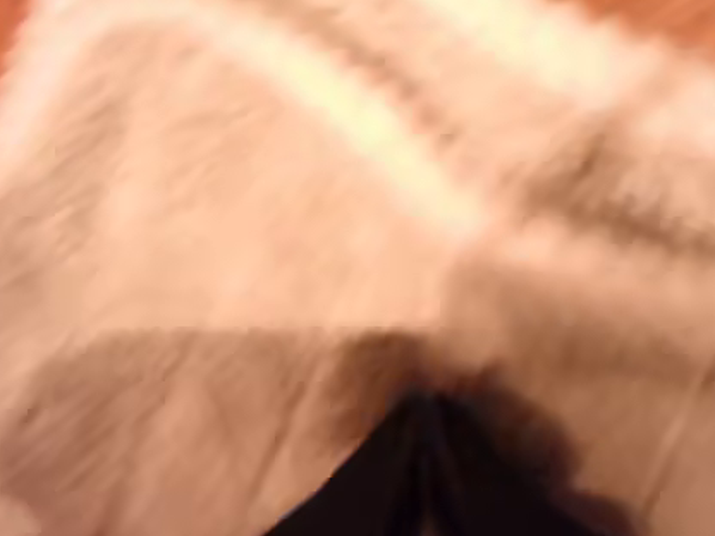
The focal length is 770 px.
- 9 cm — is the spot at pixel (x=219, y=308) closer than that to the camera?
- no
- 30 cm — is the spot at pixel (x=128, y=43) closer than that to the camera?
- yes
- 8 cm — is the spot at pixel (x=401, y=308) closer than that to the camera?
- no
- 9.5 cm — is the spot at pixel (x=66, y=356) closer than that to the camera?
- no
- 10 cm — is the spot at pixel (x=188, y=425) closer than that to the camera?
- no
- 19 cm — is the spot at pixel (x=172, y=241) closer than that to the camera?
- yes
